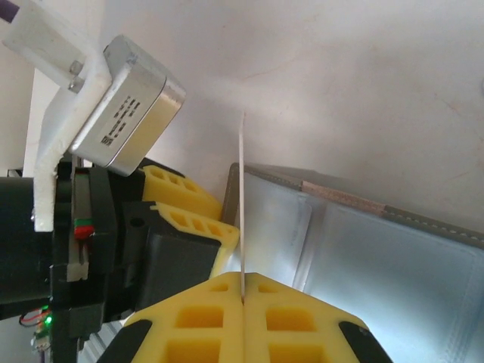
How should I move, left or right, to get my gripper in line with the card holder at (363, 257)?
Right for the card holder at (363, 257).
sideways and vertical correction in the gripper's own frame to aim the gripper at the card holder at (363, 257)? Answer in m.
Move 0.057 m right and 0.024 m down.
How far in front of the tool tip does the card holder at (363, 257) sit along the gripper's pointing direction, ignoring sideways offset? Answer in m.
Approximately 0.042 m.
